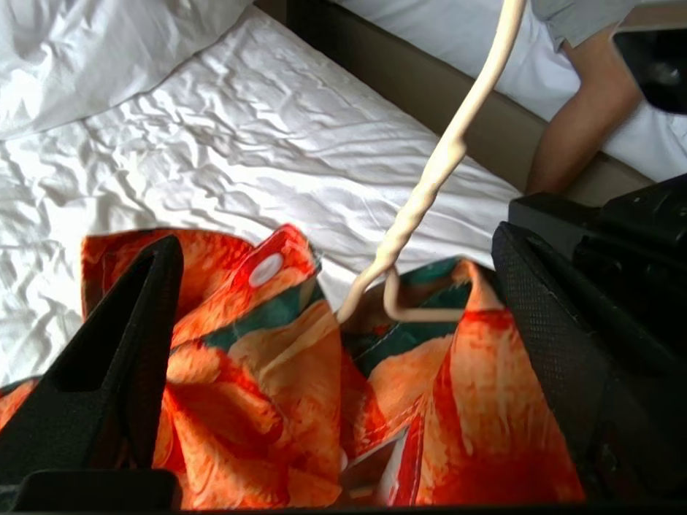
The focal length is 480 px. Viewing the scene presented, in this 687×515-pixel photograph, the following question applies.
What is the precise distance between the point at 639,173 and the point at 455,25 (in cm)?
62.0

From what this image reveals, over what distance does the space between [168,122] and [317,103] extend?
0.819 feet

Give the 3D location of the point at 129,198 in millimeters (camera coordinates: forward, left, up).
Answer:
(632, 299, 83)

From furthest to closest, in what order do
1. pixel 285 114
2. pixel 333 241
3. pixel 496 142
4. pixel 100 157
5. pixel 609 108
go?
pixel 496 142
pixel 609 108
pixel 285 114
pixel 100 157
pixel 333 241

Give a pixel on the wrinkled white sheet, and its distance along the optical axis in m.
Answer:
(209, 141), 0.717 m

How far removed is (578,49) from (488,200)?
2.161ft

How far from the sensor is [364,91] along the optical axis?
85.8 centimetres

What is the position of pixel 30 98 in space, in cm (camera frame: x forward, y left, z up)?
(67.7, 48.1, 24.6)

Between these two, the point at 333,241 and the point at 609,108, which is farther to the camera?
the point at 609,108

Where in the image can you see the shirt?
(267,376)

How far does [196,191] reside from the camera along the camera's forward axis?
0.65 metres

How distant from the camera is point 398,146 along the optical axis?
73.8cm

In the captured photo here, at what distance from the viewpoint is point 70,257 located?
1.835 feet

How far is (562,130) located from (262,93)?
714mm

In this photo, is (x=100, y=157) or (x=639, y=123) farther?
(x=639, y=123)

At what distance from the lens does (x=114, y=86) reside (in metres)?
0.75

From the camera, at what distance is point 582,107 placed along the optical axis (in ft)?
3.59

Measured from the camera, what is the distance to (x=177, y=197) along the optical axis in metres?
0.64

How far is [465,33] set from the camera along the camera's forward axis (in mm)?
1353

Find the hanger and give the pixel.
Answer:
(434, 171)
